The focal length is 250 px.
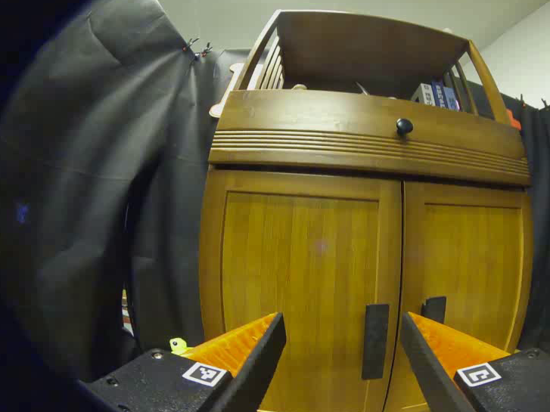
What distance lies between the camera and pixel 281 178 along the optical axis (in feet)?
1.03

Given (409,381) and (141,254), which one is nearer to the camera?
(409,381)

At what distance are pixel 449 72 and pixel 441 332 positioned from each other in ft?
2.86

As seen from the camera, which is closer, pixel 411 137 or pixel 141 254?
pixel 411 137

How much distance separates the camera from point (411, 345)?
0.334ft

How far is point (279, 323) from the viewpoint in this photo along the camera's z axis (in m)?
0.14

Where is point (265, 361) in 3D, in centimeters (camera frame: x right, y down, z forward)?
(-1.2, 9.1, 10.2)

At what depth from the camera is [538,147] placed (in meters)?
0.59

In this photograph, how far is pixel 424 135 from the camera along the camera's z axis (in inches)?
11.73

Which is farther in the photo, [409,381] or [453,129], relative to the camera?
[453,129]

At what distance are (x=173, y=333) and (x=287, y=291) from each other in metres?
0.64

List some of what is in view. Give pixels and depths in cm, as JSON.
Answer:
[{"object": "shoe cabinet", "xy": [368, 263], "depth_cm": 27.9}]

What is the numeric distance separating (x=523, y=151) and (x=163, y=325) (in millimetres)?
1090

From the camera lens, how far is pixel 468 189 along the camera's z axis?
0.28 metres

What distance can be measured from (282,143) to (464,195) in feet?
0.93

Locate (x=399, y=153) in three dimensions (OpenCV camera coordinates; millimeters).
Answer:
(169, -86, 296)

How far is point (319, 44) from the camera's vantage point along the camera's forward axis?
1.953 ft

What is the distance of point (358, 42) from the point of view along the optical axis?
0.55 meters
